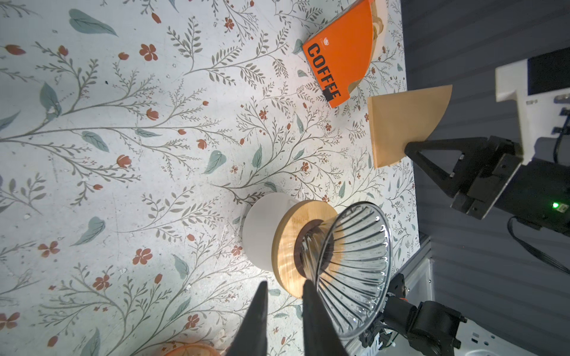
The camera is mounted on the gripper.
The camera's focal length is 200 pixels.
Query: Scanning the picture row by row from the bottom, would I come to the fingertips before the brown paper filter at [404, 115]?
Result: Yep.
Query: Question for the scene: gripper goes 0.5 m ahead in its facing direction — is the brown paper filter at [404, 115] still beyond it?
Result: Nope
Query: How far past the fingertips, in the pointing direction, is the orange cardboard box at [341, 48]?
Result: Something like 28.0 cm.
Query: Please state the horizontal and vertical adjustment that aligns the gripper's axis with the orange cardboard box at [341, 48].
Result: You'd move 8.7 cm to the right and 11.5 cm up.
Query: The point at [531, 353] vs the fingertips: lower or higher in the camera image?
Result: In the camera image, the point at [531, 353] appears lower than the fingertips.
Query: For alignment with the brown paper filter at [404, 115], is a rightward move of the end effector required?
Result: Yep
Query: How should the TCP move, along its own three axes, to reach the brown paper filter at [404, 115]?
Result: In the gripper's own frame, the offset from the fingertips to the brown paper filter at [404, 115] is 16.9 cm to the right, 3.6 cm up and 22.0 cm forward.
